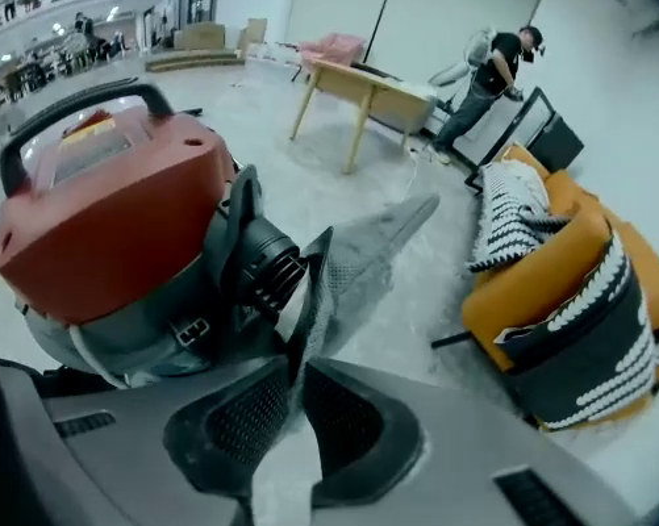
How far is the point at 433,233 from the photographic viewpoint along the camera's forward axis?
3.167ft

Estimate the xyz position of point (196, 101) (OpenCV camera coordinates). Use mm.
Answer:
(-1040, -1353, 1136)

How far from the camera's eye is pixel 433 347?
0.60m

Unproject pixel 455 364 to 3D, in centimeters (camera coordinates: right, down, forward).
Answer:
(44.0, 34.2, 59.9)

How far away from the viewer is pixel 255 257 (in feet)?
0.36

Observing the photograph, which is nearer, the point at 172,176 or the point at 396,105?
the point at 172,176

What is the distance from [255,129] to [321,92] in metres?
1.81

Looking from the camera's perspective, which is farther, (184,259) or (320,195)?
(320,195)

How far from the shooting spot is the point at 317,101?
5.804 ft

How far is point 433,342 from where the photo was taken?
1.982 feet

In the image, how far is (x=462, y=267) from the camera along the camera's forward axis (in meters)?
0.90

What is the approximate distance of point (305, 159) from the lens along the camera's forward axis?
38.22 inches

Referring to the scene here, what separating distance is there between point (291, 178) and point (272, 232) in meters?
0.81

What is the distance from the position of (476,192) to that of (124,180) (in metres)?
2.31

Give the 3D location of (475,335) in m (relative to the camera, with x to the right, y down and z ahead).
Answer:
(0.400, 0.194, 0.477)

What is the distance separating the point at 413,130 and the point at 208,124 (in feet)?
6.93

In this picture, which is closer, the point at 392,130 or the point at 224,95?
the point at 224,95

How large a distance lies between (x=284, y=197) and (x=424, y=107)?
121.3 centimetres

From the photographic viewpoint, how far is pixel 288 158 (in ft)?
3.05

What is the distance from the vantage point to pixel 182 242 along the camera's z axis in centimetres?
9.3

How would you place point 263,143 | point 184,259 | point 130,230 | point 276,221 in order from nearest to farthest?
point 130,230
point 184,259
point 276,221
point 263,143

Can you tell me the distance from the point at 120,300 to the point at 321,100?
8.356 ft

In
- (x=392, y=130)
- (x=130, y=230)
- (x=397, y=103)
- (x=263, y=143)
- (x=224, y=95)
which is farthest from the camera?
(x=392, y=130)
